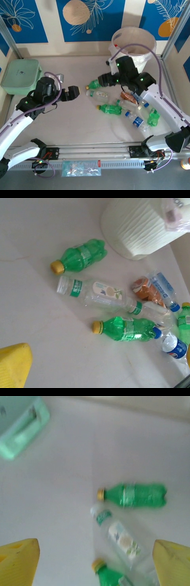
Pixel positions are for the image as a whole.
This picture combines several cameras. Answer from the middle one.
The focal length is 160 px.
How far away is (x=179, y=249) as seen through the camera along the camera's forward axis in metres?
0.756

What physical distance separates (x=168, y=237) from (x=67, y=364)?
0.406 m

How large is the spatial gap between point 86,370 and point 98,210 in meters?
0.500

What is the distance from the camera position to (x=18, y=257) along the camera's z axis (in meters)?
0.353

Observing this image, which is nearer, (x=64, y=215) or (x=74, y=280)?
(x=74, y=280)

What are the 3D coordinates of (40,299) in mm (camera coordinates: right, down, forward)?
(-117, 15, 345)

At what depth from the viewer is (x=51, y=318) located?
0.343 m

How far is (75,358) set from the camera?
33.9 centimetres

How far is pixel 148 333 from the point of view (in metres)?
0.386

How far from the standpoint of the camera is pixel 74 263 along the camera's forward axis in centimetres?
36.2

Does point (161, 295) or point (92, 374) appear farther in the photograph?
point (161, 295)

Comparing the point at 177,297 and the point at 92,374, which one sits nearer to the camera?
the point at 92,374

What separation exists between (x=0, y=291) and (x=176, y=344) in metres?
0.460

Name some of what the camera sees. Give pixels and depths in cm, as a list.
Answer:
- bin (137, 229): 41.2 cm
- crushed orange-brown bottle (145, 287): 43.9 cm

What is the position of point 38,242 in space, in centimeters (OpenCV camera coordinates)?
(-13.7, -12.3, 38.8)

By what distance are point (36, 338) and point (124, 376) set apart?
0.231 metres

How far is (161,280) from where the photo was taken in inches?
19.43

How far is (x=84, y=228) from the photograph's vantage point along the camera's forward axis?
0.478 metres
